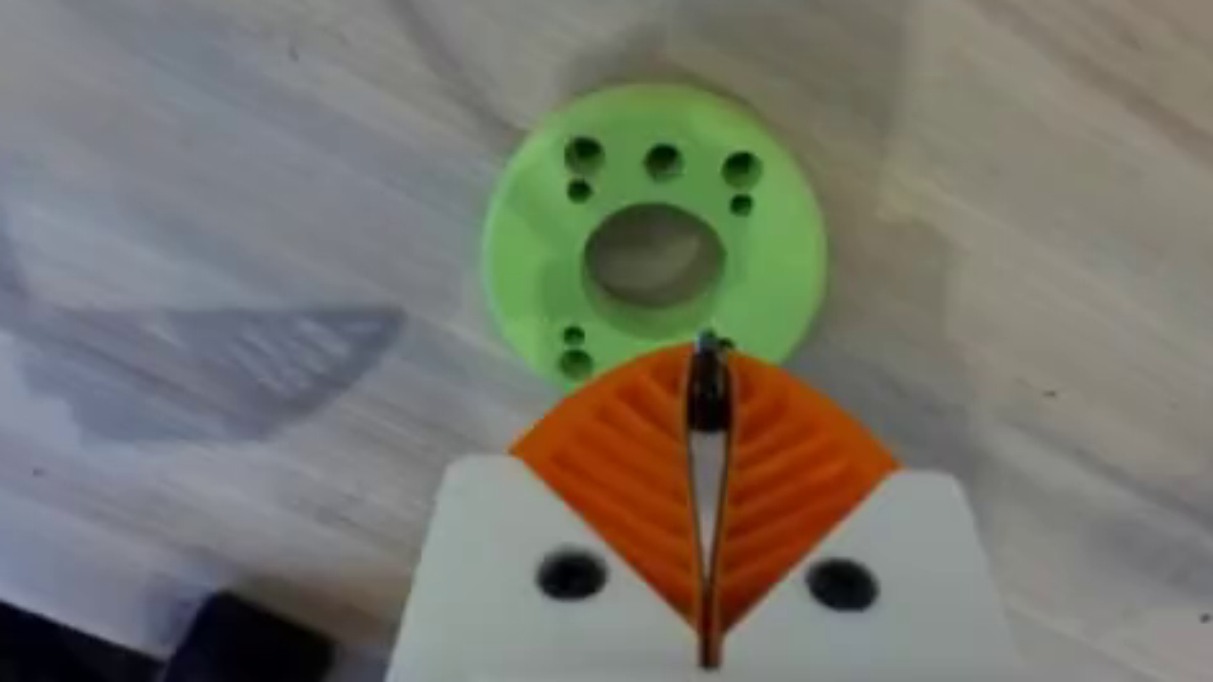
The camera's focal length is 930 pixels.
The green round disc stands 2.1 centimetres high.
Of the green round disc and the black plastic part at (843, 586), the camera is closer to the black plastic part.
